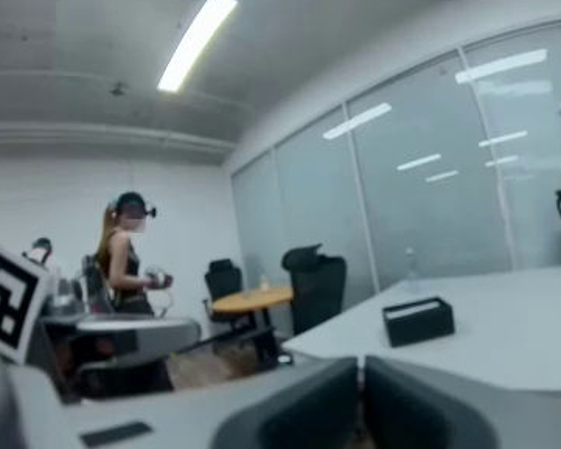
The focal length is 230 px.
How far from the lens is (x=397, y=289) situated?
117.5cm

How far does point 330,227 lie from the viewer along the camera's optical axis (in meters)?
2.178

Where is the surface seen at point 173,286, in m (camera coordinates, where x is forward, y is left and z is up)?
(3.139, 1.460, -0.790)

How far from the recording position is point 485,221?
1.101 meters

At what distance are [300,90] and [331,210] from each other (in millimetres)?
1443

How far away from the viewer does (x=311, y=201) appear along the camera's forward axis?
7.759 feet

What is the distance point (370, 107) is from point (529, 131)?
1.258 meters

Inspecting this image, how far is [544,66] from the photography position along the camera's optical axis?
27.69 inches

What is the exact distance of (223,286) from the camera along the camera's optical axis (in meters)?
3.313

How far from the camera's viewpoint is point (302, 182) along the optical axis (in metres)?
2.472

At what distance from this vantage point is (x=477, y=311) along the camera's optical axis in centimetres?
56.3

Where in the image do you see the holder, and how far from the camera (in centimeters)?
[418,319], 52.3 centimeters

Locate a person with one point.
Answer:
(123, 264)

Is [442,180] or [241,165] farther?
[241,165]

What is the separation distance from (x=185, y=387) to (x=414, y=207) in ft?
8.473

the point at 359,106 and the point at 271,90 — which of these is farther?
the point at 271,90

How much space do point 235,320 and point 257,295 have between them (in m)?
1.235

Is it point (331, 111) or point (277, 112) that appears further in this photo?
point (277, 112)

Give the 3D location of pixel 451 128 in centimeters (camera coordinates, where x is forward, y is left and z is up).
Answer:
(126.6, -112.2, 71.4)
